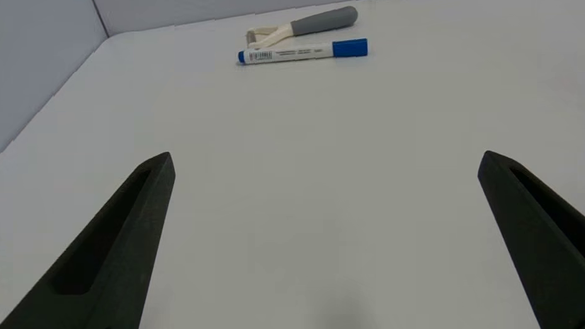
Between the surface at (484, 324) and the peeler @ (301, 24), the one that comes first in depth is the surface at (484, 324).
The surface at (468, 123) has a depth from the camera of 326 mm.
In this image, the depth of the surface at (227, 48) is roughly 533 mm.
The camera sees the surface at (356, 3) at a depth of 603 mm.
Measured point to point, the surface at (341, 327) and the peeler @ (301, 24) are 410 mm apart.
